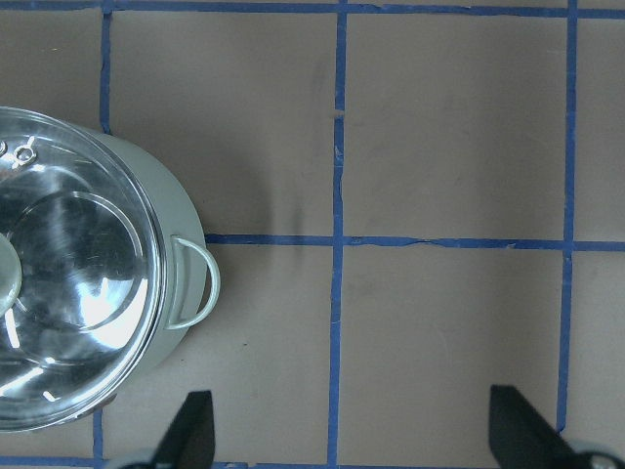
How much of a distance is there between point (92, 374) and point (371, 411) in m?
0.27

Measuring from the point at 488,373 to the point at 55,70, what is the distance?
54.6 centimetres

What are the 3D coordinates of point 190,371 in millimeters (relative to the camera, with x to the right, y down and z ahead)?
(-128, 142, 471)

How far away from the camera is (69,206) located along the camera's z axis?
0.42 meters

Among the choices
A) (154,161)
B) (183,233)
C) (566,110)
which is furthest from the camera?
(566,110)

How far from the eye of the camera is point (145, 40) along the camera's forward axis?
1.527 feet

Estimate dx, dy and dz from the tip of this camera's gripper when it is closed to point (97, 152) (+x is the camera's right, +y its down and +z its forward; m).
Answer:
(-0.174, -0.119, 0.179)

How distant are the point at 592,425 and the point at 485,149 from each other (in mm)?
306

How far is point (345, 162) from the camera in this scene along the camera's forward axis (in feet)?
1.53

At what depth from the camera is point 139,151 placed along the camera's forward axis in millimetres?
403

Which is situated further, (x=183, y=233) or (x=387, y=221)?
(x=387, y=221)

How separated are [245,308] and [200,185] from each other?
0.443 ft

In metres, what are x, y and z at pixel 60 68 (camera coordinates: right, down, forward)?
(-0.263, -0.171, 0.467)

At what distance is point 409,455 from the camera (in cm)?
47.0

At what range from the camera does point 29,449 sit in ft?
1.55

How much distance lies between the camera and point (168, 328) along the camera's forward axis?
1.144 ft

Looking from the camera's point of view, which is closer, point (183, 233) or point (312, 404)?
point (183, 233)

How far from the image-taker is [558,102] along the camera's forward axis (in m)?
0.46

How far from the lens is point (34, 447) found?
47.2cm

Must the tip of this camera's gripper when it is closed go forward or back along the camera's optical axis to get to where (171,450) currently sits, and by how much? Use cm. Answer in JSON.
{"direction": "back", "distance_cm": 4.9}

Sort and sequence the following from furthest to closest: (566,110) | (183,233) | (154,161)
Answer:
(566,110) → (154,161) → (183,233)

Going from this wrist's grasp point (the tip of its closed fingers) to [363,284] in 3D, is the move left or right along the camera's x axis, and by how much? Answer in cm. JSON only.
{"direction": "right", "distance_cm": 3.9}

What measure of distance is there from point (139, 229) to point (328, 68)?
0.24 metres

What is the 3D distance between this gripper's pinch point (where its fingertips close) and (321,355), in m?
0.32

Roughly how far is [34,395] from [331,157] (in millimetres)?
338

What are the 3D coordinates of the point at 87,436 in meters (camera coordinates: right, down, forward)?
(-0.237, 0.210, 0.472)
